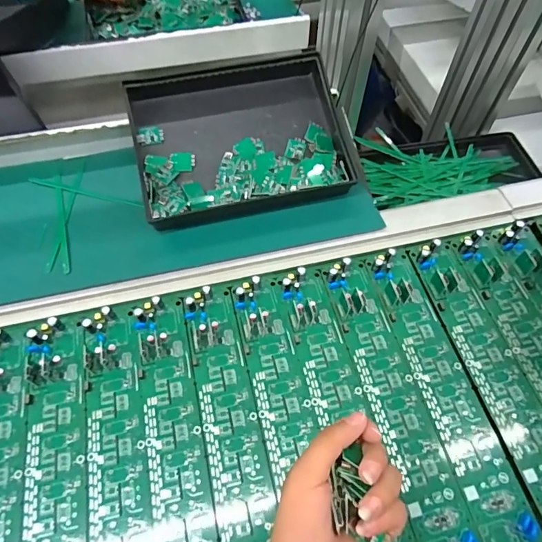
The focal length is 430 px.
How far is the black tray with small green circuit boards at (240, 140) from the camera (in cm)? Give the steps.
Endpoints: (136, 158), (340, 124)
True span ≈ 23.5 cm
Span in pixels = √((340 − 136)² + (158 − 124)²) = 207 px
Depth = focal length × true span ÷ span in pixels = 430 × 23.5 ÷ 207 = 48.8 cm
